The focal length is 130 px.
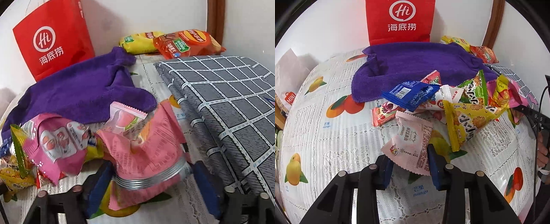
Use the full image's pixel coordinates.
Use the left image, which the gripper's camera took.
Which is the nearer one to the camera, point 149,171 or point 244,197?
point 244,197

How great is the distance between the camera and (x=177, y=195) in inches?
3.99

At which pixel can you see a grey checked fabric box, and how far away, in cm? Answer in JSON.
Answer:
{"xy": [247, 115], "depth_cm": 11.8}

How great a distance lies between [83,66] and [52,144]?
301mm

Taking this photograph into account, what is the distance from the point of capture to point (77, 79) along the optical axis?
0.32m

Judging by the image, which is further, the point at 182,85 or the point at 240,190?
the point at 182,85

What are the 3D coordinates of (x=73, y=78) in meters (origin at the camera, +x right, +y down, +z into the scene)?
(-0.178, -0.094, 0.329)

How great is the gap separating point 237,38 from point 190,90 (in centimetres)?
40.5

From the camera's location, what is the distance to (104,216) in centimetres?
9.6

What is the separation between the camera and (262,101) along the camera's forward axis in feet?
0.44

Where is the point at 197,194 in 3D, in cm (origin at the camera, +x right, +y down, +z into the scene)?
(5.5, 7.6, 9.7)

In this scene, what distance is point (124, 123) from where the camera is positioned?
14.8cm

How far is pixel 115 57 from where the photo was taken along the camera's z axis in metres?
0.31

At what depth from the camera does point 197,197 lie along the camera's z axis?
0.311 ft

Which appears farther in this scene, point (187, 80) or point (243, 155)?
point (187, 80)

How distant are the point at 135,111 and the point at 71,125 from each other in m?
0.08

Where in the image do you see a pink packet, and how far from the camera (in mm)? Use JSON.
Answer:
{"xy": [146, 153], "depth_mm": 97}

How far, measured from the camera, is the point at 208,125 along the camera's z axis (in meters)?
0.13

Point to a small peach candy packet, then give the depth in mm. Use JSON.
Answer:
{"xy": [127, 119], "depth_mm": 152}

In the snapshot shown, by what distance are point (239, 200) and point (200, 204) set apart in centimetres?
5.6
